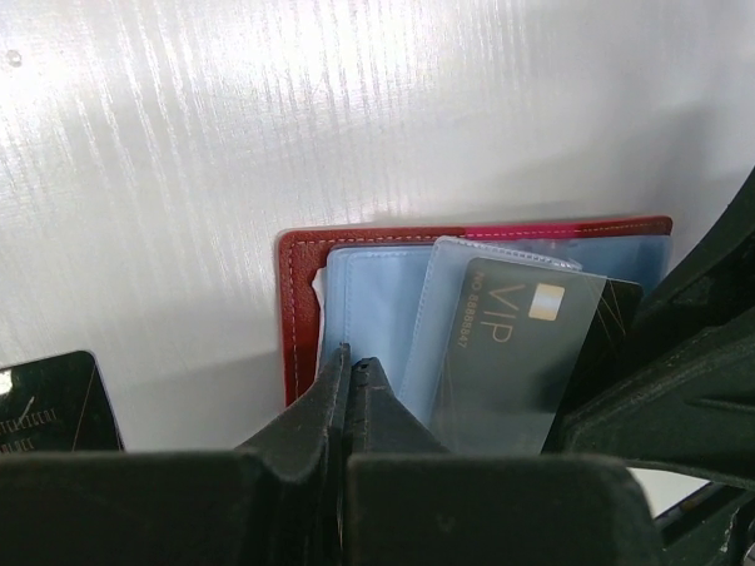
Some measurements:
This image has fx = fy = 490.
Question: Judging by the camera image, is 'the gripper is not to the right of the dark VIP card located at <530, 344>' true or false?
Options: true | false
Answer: true

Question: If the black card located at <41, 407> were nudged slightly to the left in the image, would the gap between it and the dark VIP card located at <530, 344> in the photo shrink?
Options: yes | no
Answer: no

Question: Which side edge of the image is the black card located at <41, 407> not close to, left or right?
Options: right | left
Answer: right

